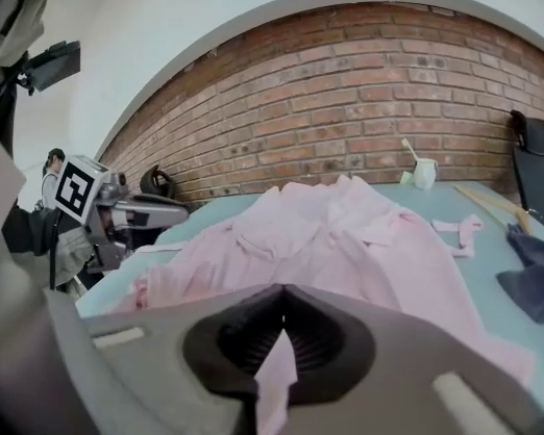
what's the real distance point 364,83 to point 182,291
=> 74.3 cm.
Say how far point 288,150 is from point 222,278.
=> 51.1 cm.
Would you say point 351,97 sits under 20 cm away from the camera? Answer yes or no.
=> No.
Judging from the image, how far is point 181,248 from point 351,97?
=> 70.9 cm.
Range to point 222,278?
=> 23.4 cm.
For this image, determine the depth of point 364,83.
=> 36.1 cm.
